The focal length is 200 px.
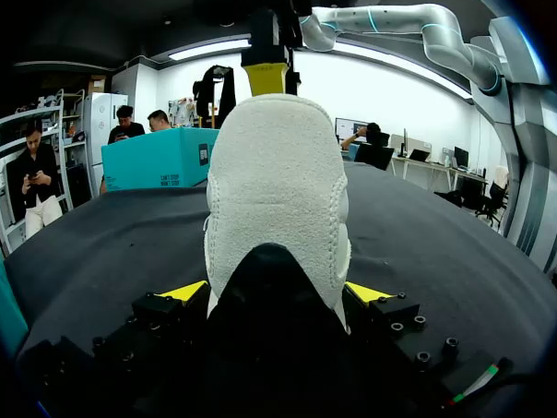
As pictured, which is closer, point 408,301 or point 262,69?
point 408,301

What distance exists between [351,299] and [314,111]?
0.090 meters

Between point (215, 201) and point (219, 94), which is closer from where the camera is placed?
point (215, 201)

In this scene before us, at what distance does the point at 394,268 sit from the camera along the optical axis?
0.509 feet

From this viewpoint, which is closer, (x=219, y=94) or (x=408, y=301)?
(x=408, y=301)

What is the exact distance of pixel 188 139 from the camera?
385mm

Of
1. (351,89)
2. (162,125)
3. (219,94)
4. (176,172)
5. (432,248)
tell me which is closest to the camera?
(432,248)

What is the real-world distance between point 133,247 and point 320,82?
3389 millimetres

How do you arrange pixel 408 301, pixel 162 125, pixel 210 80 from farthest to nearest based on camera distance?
pixel 210 80
pixel 162 125
pixel 408 301

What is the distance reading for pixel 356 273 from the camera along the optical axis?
5.98 inches

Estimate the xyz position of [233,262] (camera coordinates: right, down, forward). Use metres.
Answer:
(-0.017, 0.020, 0.070)

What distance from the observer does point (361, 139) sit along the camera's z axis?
9.257 feet

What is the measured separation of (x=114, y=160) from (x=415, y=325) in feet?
1.988

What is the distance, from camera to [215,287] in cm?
7.4

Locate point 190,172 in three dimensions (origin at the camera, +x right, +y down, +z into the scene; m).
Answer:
(-0.202, -0.085, 0.410)

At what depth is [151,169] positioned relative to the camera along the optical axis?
375mm

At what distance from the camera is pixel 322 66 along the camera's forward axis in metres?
2.568

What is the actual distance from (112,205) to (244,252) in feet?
1.337

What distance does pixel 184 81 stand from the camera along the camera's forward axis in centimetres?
274.7

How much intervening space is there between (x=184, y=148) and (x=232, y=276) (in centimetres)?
39.2

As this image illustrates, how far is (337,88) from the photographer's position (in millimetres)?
2683

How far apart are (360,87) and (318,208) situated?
3579 millimetres

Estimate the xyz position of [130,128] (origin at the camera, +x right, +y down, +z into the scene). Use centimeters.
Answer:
(-177.7, -97.8, 169.5)
